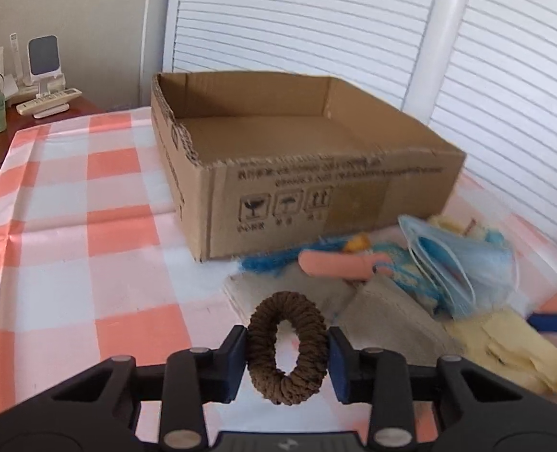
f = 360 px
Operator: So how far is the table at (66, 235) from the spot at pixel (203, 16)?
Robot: approx. 77.8 cm
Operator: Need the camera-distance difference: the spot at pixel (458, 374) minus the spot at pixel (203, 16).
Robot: approx. -71.5 cm
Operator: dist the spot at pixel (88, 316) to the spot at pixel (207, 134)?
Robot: approx. 25.2 cm
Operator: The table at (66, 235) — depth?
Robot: approx. 24.1 cm
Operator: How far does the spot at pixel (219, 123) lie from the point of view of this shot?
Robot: approx. 41.8 cm
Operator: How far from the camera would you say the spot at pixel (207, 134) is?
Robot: approx. 38.6 cm
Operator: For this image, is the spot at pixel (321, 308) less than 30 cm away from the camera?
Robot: yes
